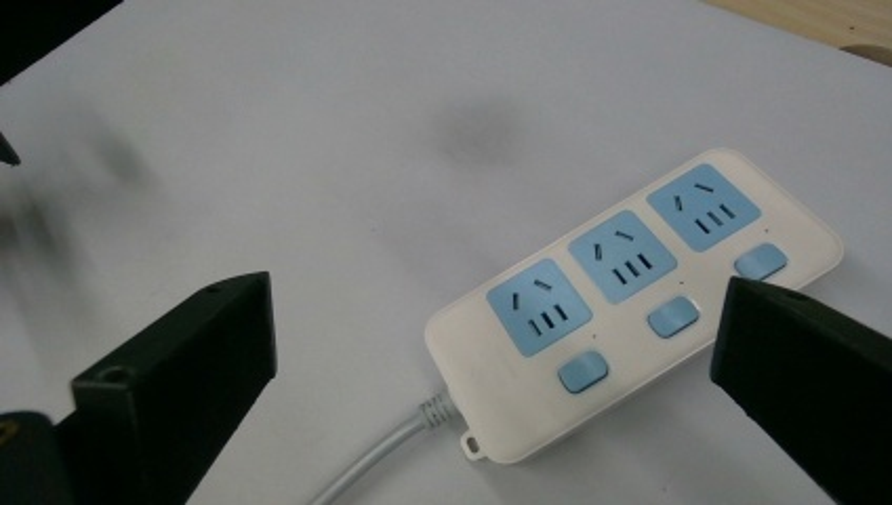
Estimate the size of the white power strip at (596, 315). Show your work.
Real span ≈ 16.3 cm
Edges: (454, 401), (792, 199)
Apparent span = √((792 − 454)² + (401 − 199)²) = 394 px
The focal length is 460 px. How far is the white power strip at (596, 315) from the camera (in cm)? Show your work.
Distance from the camera = focal length × real span ÷ apparent span = 460 × 16.3 ÷ 394 = 19.0 cm
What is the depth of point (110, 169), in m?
0.35
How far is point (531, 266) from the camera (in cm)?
20.3
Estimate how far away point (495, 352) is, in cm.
19.0
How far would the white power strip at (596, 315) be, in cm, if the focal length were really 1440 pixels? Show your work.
Distance from the camera = focal length × real span ÷ apparent span = 1440 × 16.3 ÷ 394 = 59.6 cm
